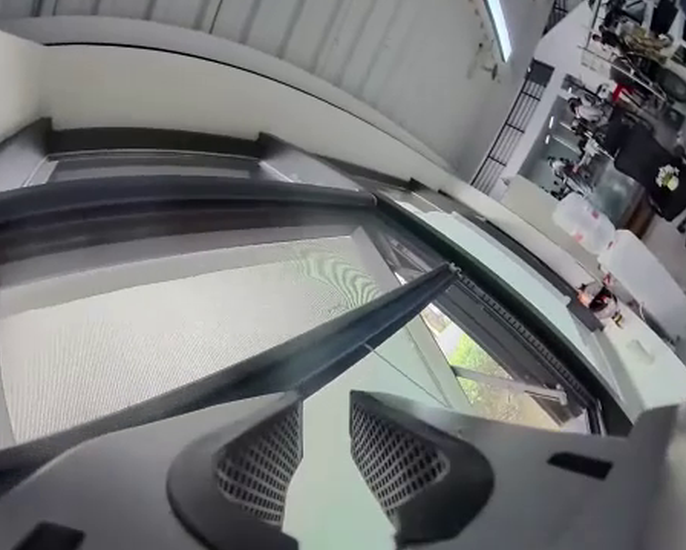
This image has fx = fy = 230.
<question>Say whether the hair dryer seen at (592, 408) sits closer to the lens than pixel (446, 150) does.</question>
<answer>This photo doesn't show any hair dryer.</answer>
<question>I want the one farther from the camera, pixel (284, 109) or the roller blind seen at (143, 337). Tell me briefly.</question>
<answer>Pixel (284, 109) is the farther one.</answer>
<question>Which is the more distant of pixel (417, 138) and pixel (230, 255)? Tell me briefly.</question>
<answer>My answer is pixel (417, 138).</answer>
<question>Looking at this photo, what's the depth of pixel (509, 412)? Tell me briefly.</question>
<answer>49.7cm, roughly.</answer>
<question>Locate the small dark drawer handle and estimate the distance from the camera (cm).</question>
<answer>I can't tell, because I don't see any small dark drawer handle.</answer>
